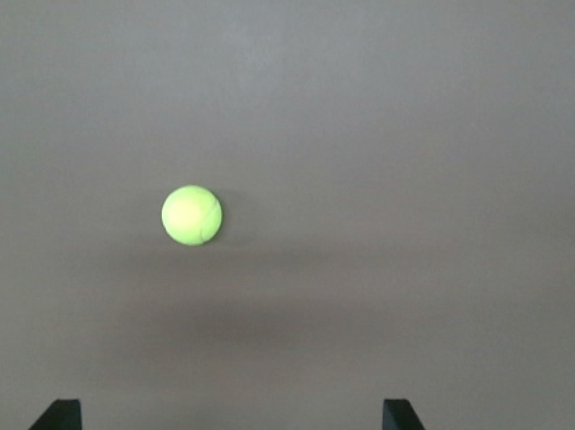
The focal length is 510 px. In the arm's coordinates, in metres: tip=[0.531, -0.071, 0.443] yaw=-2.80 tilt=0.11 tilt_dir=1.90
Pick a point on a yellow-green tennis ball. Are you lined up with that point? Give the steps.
Yellow-green tennis ball: at (190, 208)
Where the gripper would land: (257, 194)
Gap right in the picture ≈ -0.072 m
Gap up in the picture ≈ -0.005 m
Picture right, in the arm's axes = (cos(yaw), sin(yaw)) = (cos(-2.80), sin(-2.80)) = (-0.942, -0.335)
Picture up, in the arm's axes = (-sin(yaw), cos(yaw)) = (0.335, -0.942)
Move = gap right · picture right + gap up · picture up = -0.072 · (-0.942, -0.335) + (-0.005) · (0.335, -0.942) = (0.066, 0.029) m
Target = tip + move = (0.531, -0.071) + (0.066, 0.029) = (0.597, -0.042) m
Distance to move = √(0.066² + 0.029²) = 0.072 m
Lined up (within 0.02 m)? 0.072 ≥ 0.02, so no
